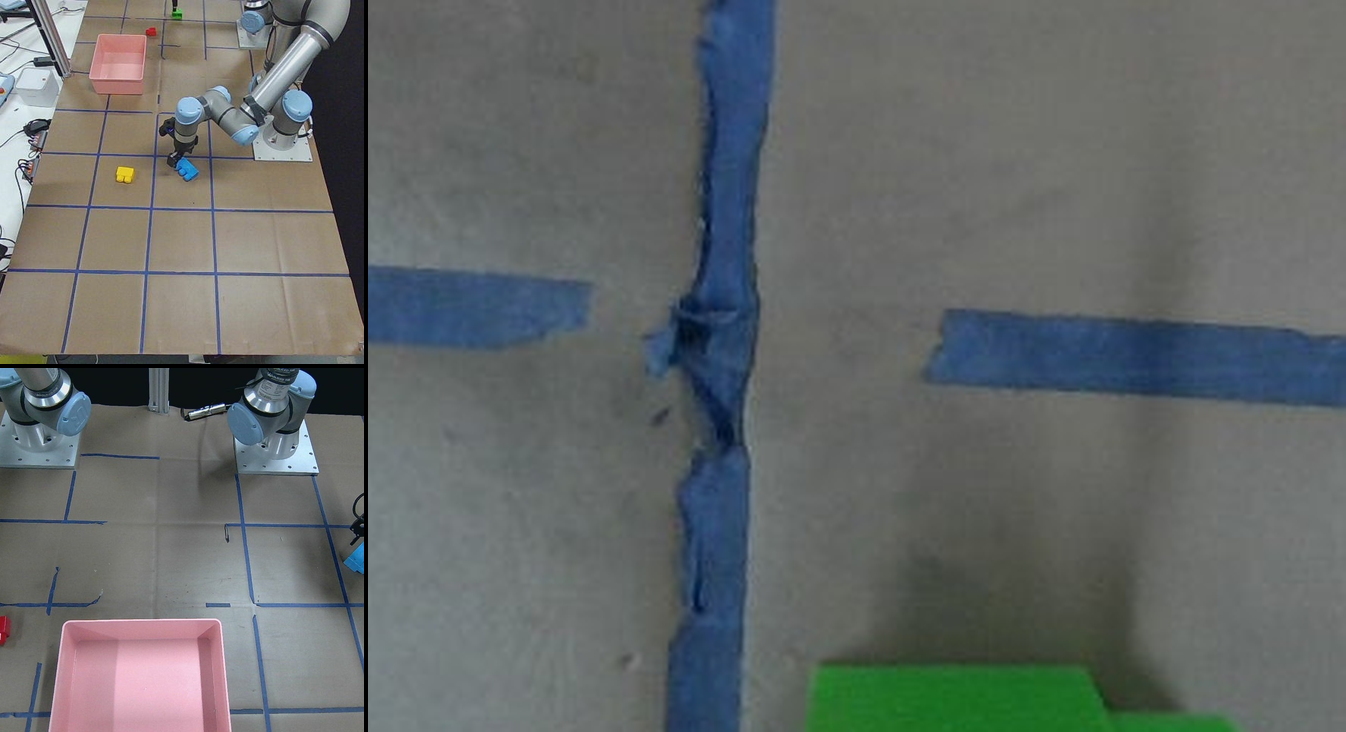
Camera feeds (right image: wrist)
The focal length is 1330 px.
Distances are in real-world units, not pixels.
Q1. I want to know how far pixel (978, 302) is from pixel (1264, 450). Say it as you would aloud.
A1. four centimetres

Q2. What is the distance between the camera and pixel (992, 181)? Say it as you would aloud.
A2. eighteen centimetres

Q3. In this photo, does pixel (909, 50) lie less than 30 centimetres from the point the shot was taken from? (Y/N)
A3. Y

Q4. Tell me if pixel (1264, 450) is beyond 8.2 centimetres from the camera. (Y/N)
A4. Y

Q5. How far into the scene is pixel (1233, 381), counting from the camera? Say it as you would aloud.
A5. eighteen centimetres

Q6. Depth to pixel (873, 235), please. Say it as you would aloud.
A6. eighteen centimetres

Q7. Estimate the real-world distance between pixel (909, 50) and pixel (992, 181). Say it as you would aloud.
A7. two centimetres

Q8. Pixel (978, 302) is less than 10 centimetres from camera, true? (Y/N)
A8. N

